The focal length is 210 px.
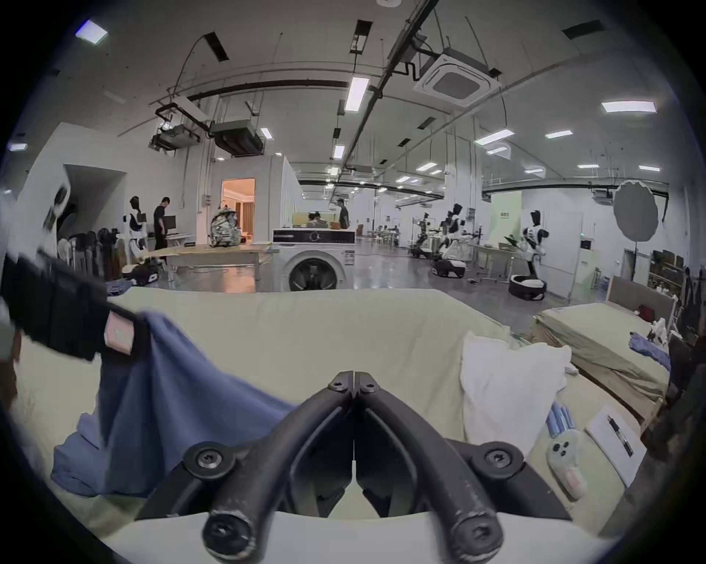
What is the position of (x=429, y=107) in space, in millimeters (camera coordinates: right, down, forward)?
(2462, -5657, 4885)

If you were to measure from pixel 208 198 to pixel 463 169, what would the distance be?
7993 millimetres

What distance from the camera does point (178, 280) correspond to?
307.6 centimetres

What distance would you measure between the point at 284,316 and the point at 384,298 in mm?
428

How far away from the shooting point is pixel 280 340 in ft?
1.70

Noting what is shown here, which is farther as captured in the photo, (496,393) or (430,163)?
(430,163)

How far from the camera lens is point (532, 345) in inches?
17.21

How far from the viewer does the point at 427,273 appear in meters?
4.37

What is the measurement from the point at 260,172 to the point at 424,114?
5.83 m

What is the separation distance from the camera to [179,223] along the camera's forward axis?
4441mm

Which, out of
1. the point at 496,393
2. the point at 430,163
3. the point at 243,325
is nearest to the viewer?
the point at 496,393

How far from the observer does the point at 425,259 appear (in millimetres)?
6357

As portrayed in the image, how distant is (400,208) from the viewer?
705.2cm

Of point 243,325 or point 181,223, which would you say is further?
point 181,223

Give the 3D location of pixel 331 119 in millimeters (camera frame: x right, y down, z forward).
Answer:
(-764, -5786, 5970)

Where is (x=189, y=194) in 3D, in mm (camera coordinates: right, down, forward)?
(-4604, -2492, 4384)

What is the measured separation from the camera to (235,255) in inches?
46.03

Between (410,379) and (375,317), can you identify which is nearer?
(410,379)

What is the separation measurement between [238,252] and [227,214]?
0.36 m

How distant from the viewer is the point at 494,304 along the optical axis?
260.7cm

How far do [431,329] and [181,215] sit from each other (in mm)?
6685

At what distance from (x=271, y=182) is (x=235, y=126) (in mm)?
2123

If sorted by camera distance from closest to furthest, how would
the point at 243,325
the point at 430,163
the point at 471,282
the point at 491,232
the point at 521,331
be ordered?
the point at 243,325, the point at 521,331, the point at 471,282, the point at 491,232, the point at 430,163
